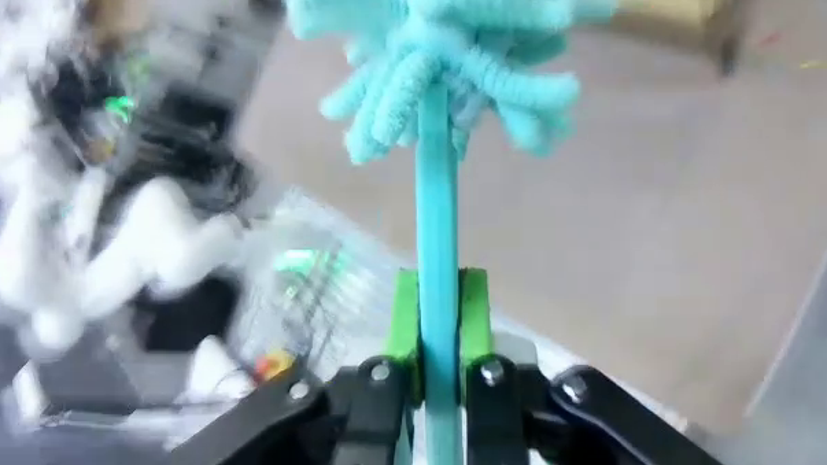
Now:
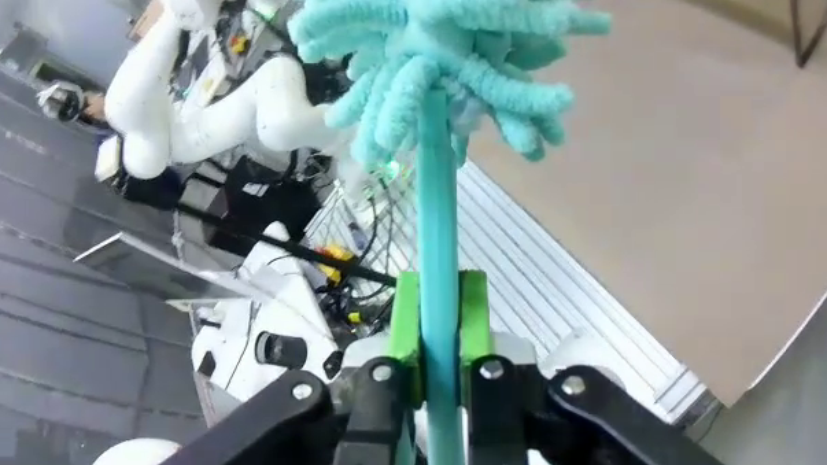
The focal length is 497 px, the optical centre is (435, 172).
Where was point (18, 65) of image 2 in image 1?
out of view
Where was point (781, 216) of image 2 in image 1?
[738, 246]
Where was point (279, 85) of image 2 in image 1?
[165, 215]
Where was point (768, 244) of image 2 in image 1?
[731, 278]
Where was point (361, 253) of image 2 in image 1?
[304, 351]
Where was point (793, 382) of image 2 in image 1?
hidden
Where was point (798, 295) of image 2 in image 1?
[773, 321]
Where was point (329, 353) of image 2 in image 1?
hidden
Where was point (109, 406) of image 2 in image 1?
out of view
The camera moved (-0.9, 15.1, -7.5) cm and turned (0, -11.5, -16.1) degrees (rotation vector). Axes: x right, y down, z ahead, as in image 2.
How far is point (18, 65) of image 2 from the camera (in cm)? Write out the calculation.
Same point in image 1: out of view, so can't triangulate
Depth by eye ≈ 484.7 cm
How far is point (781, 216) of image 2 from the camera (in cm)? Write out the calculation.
Same point in image 1: (738, 246)
Lens distortion: too large to triangulate
Depth by eye ≈ 52.7 cm
